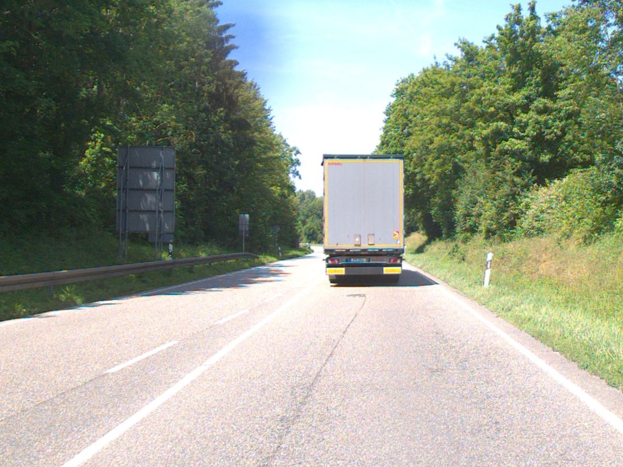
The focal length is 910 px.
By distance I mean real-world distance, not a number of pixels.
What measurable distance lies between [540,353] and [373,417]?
4944 mm

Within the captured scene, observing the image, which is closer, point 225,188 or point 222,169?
point 222,169

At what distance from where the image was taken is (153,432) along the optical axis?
7.34 m

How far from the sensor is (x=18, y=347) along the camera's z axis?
13.6 meters

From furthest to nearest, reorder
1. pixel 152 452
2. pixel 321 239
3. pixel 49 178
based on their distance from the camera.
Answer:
pixel 49 178
pixel 321 239
pixel 152 452

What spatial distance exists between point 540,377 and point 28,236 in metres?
26.0

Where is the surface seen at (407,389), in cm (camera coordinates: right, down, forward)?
(98, 153, 931)

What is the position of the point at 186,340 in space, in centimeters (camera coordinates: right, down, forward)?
(-187, 153, 1396)

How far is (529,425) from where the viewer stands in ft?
24.5

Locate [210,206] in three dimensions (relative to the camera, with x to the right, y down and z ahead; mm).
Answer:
(-7324, -1911, 67595)

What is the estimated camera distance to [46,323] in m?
17.5

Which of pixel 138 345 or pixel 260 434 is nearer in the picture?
pixel 260 434

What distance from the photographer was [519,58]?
165 feet

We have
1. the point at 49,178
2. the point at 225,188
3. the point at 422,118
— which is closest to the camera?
the point at 49,178

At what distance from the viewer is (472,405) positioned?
8263 mm

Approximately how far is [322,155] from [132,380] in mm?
18253

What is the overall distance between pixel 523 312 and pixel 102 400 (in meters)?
10.6

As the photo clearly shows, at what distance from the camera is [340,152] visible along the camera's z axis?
2781cm

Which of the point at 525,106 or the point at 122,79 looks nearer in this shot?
the point at 122,79

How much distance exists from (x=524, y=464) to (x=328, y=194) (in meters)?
21.5

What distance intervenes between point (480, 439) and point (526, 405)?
1529mm

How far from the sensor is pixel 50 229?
35399mm

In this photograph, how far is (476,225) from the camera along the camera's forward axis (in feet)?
200
